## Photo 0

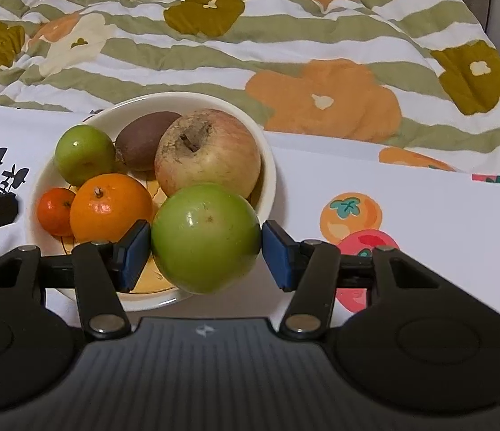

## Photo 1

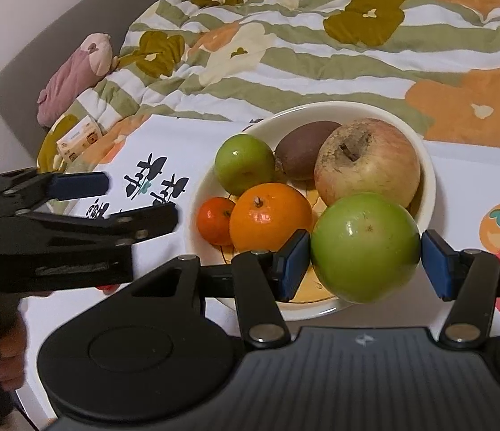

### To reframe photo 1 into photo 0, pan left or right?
right

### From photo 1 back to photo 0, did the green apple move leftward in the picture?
yes

